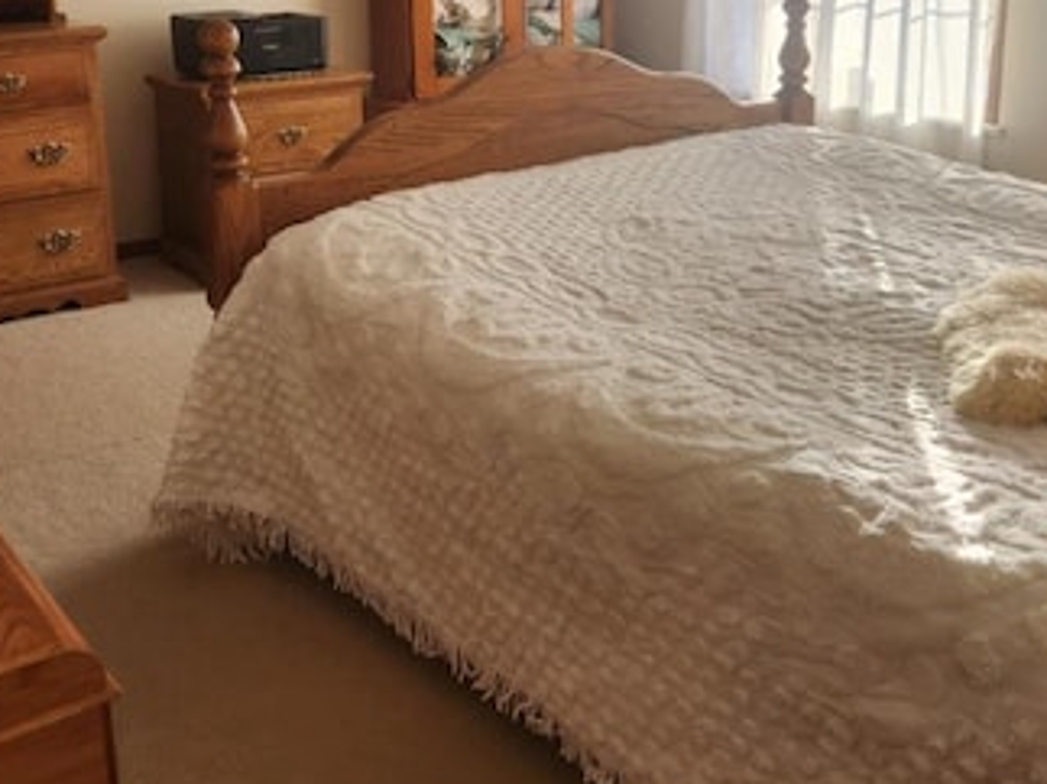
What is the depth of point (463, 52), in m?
4.633
